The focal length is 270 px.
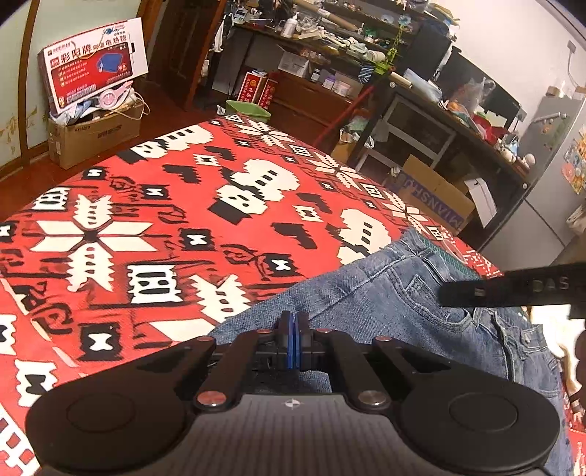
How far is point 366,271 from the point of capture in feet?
0.775

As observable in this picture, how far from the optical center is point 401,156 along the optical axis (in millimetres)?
1588

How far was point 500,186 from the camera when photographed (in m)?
1.260

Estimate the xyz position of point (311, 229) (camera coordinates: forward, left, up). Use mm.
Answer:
(267, -18, 26)

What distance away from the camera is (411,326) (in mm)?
209

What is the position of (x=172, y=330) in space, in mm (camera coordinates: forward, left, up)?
(143, 70, -43)

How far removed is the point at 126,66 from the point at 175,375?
1442 millimetres

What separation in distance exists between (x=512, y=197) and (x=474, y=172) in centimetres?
30.4

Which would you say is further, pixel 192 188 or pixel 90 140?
pixel 90 140

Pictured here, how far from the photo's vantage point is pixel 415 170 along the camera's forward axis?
1.364 metres

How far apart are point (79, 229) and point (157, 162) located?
0.120 meters

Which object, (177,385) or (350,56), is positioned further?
(350,56)

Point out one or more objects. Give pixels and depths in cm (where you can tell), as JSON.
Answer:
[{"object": "red patterned cloth", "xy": [147, 227], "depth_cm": 18.6}, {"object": "green cutting mat", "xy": [452, 261]}, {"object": "jeans", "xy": [403, 293], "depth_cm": 23.6}]

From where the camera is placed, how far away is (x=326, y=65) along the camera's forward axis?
4.392ft

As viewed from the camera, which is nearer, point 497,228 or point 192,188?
point 192,188

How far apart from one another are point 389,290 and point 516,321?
0.889ft

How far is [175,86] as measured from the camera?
164.3cm

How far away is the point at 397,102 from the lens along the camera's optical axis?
1.433 metres
